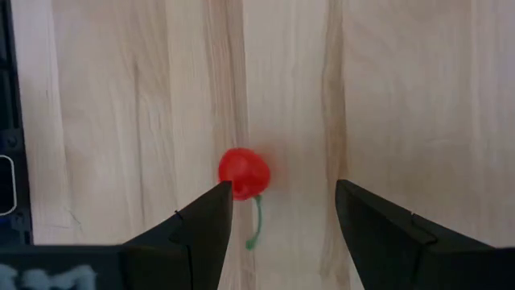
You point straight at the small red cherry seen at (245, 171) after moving 17 mm left and 2 mm up.
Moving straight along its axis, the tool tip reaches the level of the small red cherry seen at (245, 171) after 14 mm.
